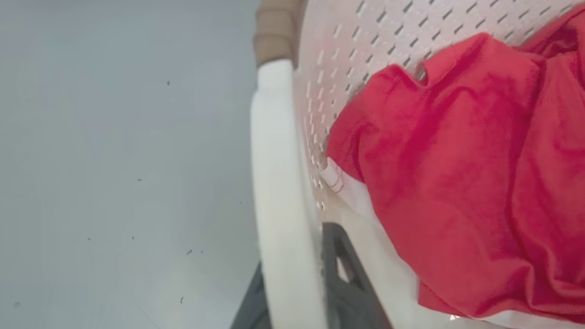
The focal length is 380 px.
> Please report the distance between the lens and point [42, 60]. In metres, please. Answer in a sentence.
Point [42, 60] appears at a camera distance of 0.261 m.
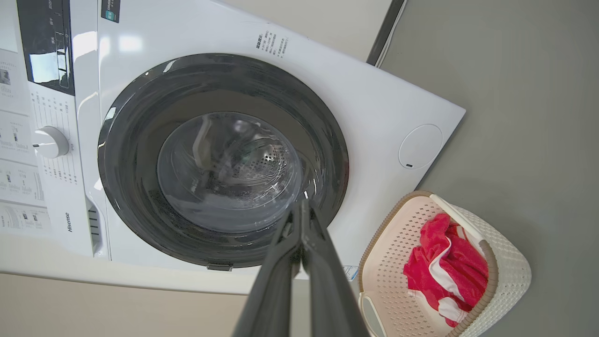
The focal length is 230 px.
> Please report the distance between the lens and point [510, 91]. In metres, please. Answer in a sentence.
Point [510, 91] appears at a camera distance of 0.470 m.
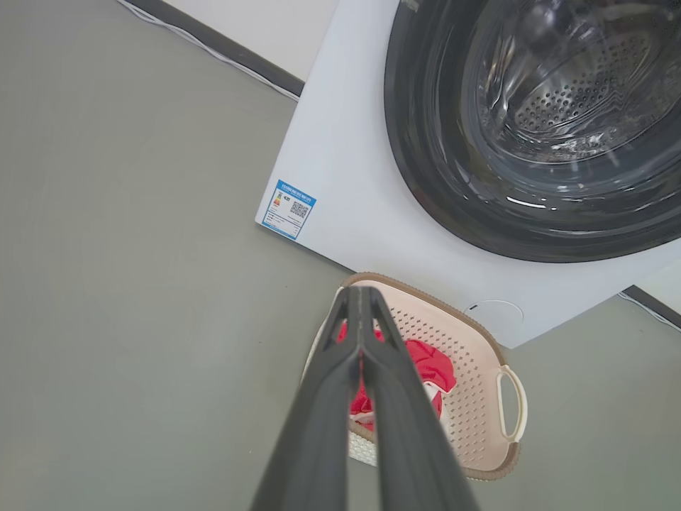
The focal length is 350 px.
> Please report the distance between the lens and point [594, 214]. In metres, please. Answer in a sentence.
Point [594, 214] appears at a camera distance of 0.488 m.
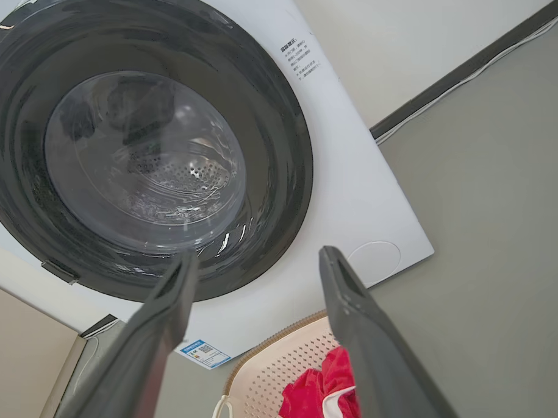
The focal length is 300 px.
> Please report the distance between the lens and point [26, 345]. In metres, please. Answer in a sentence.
Point [26, 345] appears at a camera distance of 1.200 m.
